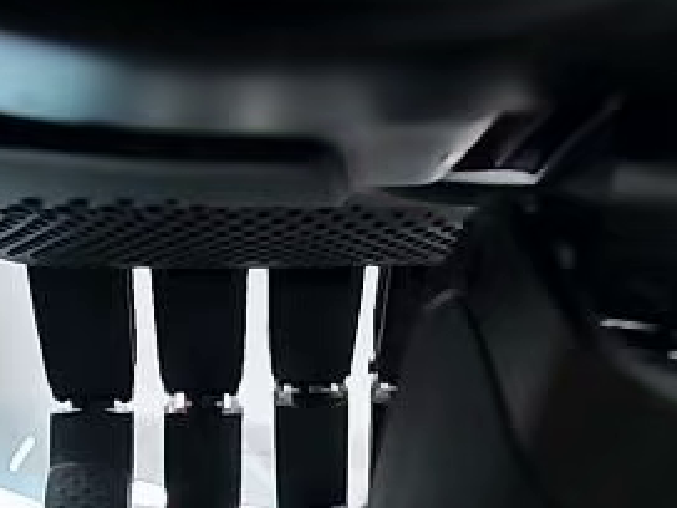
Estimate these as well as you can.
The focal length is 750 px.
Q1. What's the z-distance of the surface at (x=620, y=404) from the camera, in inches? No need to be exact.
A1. 2

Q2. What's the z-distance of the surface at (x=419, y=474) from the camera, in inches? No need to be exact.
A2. 3

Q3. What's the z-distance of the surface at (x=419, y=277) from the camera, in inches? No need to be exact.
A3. 4

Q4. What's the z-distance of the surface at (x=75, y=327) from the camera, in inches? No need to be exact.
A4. 5

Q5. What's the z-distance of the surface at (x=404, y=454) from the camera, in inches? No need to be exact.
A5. 3

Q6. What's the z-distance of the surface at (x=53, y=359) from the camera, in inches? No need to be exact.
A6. 5

